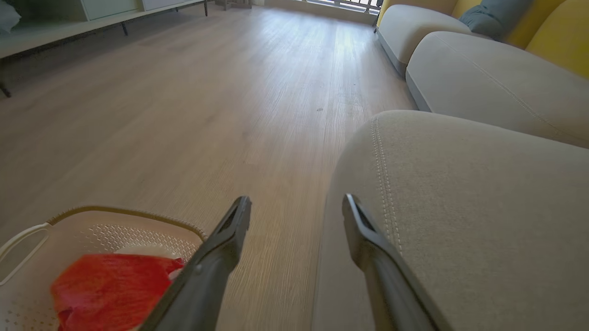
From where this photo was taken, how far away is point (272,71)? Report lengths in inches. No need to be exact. 53in.
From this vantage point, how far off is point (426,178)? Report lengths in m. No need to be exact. 0.26m.
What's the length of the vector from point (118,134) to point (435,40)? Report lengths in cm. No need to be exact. 143cm.
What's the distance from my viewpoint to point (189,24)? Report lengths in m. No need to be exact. 1.95m.
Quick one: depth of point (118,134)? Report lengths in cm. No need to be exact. 78cm.
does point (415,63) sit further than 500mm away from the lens Yes.
